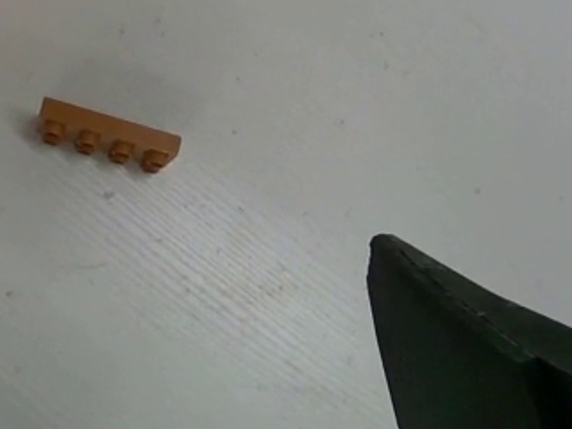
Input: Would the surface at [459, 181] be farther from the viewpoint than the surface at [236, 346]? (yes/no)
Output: Yes.
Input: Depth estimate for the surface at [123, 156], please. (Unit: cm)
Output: 31.7
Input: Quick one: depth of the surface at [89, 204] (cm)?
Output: 32.2
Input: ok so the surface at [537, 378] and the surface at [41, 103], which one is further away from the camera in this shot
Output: surface at [41, 103]
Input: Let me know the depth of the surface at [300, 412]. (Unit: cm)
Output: 34.9
